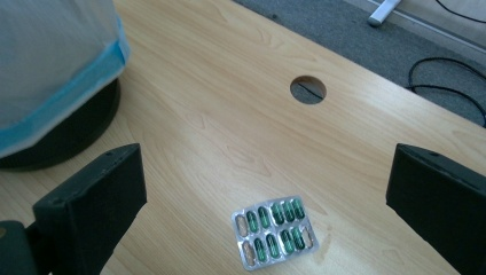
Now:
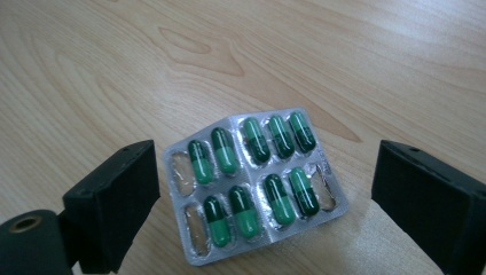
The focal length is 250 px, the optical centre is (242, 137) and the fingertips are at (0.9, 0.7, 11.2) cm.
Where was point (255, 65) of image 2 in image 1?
[276, 171]
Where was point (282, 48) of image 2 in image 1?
[290, 162]
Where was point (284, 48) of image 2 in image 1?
[291, 162]
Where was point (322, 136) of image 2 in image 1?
[308, 211]
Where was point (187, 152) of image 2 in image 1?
[245, 216]
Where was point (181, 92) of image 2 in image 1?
[239, 183]
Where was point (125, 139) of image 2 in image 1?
[213, 207]
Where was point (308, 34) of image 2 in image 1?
[303, 154]
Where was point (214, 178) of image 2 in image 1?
[259, 229]
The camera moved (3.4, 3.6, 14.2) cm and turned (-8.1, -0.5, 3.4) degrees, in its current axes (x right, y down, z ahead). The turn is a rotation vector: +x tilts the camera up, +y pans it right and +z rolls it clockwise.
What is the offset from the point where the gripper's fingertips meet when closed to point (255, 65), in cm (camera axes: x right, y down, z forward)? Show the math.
In image 1: (276, 171)
Lens distortion: small
Without the rotation = (276, 171) rotated by (8.1, 0.5, -3.4) degrees = (279, 133)
Parallax in y = 133 - 65 = 68 px
Pixels from centre = 133 - 137 = -4 px
Depth = (focal length * move down - pixels from centre * move ahead) / parallax = (250 * 3.6 - (-4) * 14.2) / 68 = (900 - (-56.8)) / 68 = 956.8 / 68 = 14.1 cm
Right of the camera = (x - centre x) * depth / focal length = (255 - 242) * 14.1 / 250 = 0.7 cm
Down from the camera = (y - centre y) * depth / focal length = (65 - 137) * 14.1 / 250 = -4.1 cm
From the fingertips = (right, down, depth) - fingertips = (0.7, -4.1, 14.1) - (0.9, 0.7, 11.2) = (-0.2, -4.8, 2.9) cm
Between the fingers? no
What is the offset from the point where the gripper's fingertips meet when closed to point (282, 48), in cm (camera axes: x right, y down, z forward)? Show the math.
In image 1: (290, 162)
Lens distortion: small
Without the rotation = (290, 162) rotated by (8.1, 0.5, -3.4) degrees = (292, 124)
Parallax in y = 124 - 48 = 76 px
Pixels from centre = 124 - 137 = -13 px
Depth = (focal length * move down - pixels from centre * move ahead) / parallax = (250 * 3.6 - (-13) * 14.2) / 76 = (900 - (-184.6)) / 76 = 1084.6 / 76 = 14.3 cm
Right of the camera = (x - centre x) * depth / focal length = (282 - 242) * 14.3 / 250 = 2.3 cm
Down from the camera = (y - centre y) * depth / focal length = (48 - 137) * 14.3 / 250 = -5.1 cm
From the fingertips = (right, down, depth) - fingertips = (2.3, -5.1, 14.3) - (0.9, 0.7, 11.2) = (1.4, -5.8, 3.1) cm
Between the fingers? no
